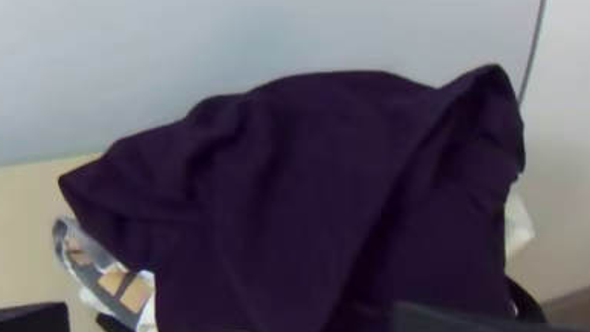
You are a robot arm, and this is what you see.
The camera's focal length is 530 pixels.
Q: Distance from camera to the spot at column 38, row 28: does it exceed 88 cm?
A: no
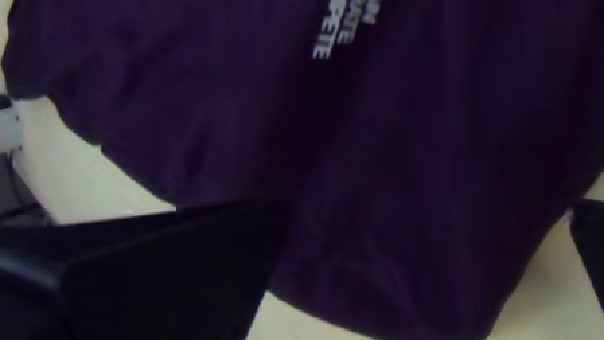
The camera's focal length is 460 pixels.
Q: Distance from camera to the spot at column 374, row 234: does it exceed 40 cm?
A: no
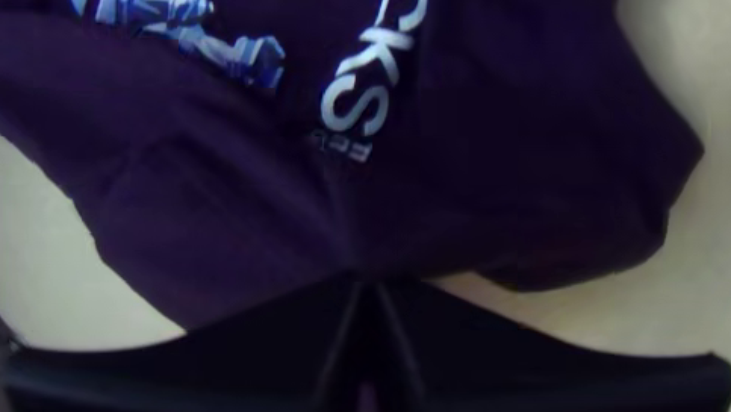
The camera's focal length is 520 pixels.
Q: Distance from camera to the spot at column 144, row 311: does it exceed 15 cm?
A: yes
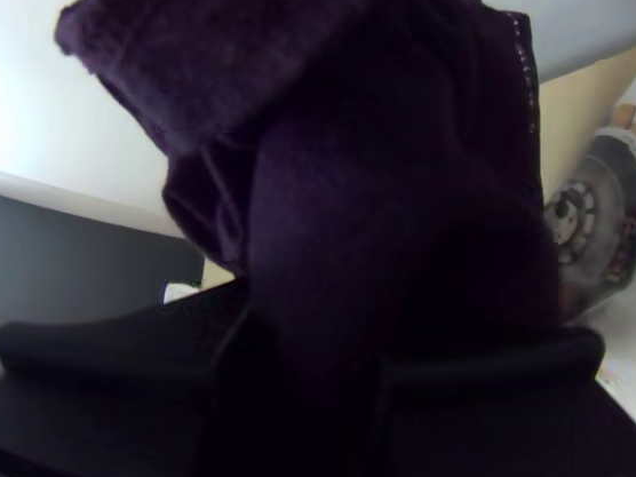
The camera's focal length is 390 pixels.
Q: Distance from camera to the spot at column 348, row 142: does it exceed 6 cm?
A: yes
